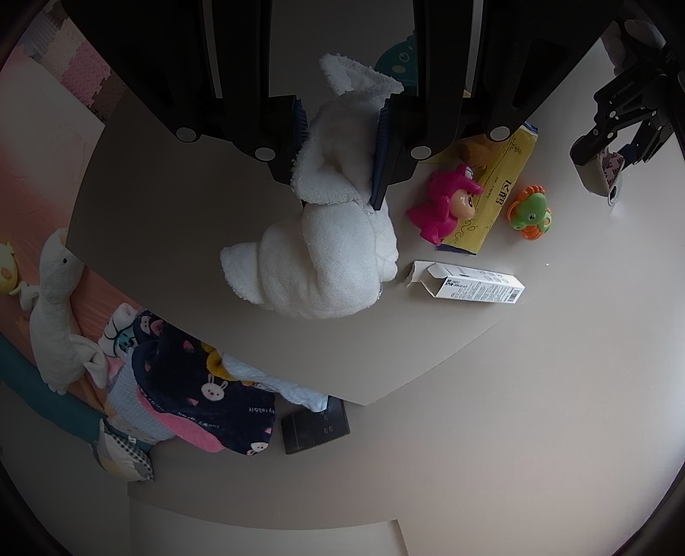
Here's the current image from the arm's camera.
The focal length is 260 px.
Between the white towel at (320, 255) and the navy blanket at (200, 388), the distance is 0.398 m.
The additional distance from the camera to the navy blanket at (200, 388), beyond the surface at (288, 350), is 0.073 m.
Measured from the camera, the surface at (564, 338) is 0.258 m away.
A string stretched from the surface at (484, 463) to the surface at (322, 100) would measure 0.427 m.
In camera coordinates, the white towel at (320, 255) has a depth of 0.103 m.
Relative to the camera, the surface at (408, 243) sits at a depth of 0.228 m.
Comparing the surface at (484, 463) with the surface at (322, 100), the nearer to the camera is the surface at (322, 100).
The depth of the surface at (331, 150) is 0.090 m.
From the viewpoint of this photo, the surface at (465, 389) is 0.324 m away.
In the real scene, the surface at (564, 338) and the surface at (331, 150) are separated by 0.380 m, point to point.
